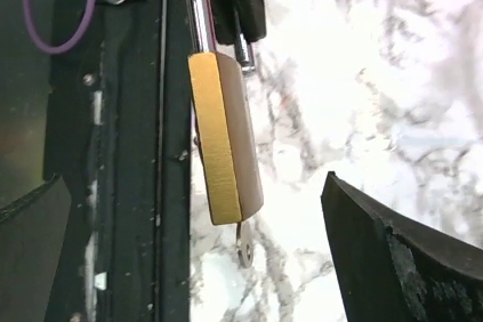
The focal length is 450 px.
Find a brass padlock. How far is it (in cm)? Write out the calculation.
Pixel: (227, 150)
Edge pixels: (212, 53), (239, 222)
Apparent span = sqrt((239 - 212)^2 + (222 - 53)^2) = 171 px
Physical span ≈ 4.9 cm
Depth = focal length * physical span / apparent span = 450 * 4.9 / 171 = 12.9 cm
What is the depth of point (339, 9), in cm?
43.2
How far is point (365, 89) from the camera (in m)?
0.412
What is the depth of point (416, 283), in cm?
8.2
